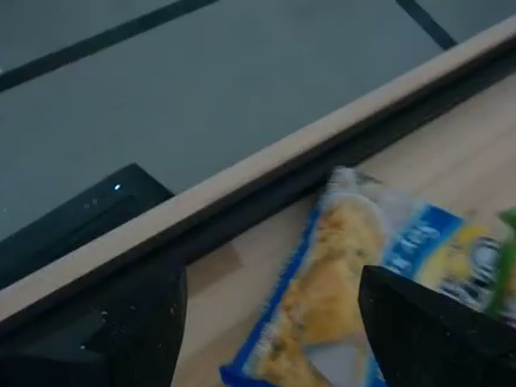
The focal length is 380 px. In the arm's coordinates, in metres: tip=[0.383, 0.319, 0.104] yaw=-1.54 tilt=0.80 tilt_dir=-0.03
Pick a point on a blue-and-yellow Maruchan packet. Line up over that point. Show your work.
Blue-and-yellow Maruchan packet: at (329, 314)
Going straight down, the gripper lands at: (258, 324)
Gap right in the picture ≈ 0.030 m
Gap up in the picture ≈ 0.003 m
Picture right, in the arm's axes = (cos(yaw), sin(yaw)) = (cos(-1.54), sin(-1.54)) = (0.031, -1.000)
Picture up, in the arm's axes = (-sin(yaw), cos(yaw)) = (1.000, 0.031)
Move = gap right × picture right + gap up × picture up = 0.030 × (0.031, -1.000) + 0.003 × (1.000, 0.031) = (0.004, -0.030) m
Goal = tip + move = (0.383, 0.319) + (0.004, -0.030) = (0.387, 0.289) m
Distance to move = √(0.004² + (-0.030)²) = 0.030 m
Already lined up (within 0.02 m)? 0.030 ≥ 0.02, so no
